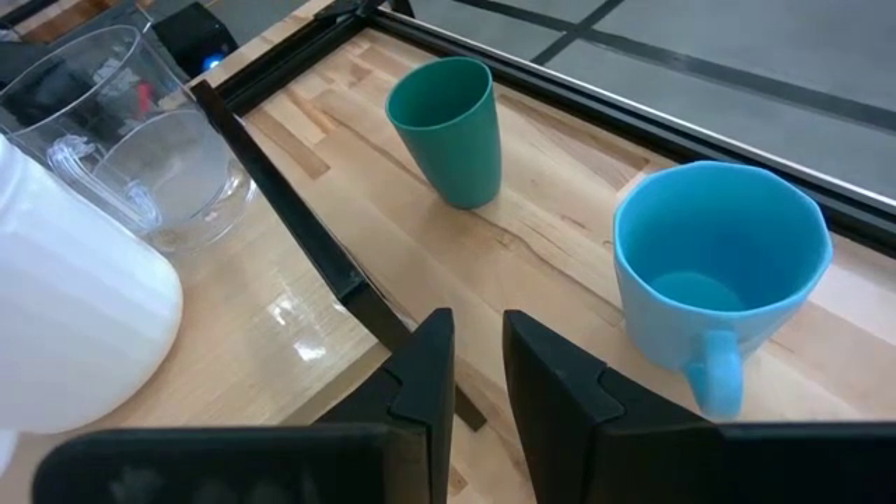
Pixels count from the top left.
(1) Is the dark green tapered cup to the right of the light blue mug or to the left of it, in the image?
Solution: left
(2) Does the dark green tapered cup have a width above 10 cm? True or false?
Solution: false
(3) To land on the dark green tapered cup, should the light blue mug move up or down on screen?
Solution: up
